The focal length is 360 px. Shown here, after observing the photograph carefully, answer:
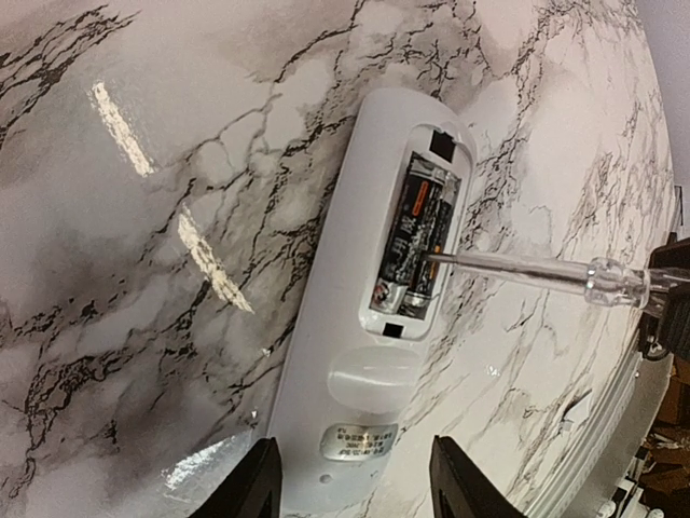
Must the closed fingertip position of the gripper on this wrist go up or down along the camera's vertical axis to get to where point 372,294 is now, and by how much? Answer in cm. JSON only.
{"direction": "up", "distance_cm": 4.6}

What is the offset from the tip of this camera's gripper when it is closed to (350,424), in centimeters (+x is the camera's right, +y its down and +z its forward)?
(-0.1, -0.9, 0.2)

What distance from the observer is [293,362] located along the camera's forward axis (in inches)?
3.89

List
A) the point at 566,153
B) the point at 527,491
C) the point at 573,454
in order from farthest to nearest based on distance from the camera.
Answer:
the point at 573,454 → the point at 527,491 → the point at 566,153

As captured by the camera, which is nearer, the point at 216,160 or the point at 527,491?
the point at 216,160

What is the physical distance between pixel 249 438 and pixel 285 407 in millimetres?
21

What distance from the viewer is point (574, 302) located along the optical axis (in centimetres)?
20.8

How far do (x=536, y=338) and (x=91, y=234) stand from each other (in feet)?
0.681

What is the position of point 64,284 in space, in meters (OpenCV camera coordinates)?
(-0.072, 0.004, 0.072)

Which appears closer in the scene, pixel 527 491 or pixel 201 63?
pixel 201 63

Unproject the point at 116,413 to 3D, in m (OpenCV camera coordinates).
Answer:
(-0.066, 0.041, 0.082)

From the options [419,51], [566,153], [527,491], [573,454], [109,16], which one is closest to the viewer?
[109,16]

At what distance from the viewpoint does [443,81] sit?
12.6 centimetres

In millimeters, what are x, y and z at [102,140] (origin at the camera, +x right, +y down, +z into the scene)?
(-62, -31, 73)

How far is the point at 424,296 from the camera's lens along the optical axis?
104mm

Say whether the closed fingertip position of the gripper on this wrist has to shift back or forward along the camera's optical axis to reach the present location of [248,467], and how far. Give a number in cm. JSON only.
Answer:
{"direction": "back", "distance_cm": 1.8}

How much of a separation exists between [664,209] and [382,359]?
0.499m

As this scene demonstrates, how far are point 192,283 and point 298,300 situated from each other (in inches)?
1.24

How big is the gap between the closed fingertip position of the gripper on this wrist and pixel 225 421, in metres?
0.040

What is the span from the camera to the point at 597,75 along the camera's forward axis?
20.7 cm

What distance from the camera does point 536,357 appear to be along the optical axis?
18.9cm

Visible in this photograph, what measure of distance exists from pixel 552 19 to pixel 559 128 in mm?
76

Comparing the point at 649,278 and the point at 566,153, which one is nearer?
the point at 649,278

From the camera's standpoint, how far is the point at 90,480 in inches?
3.03

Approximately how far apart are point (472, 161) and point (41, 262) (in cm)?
13.0

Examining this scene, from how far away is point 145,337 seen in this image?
3.33 inches

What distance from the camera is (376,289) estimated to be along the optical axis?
9.6cm
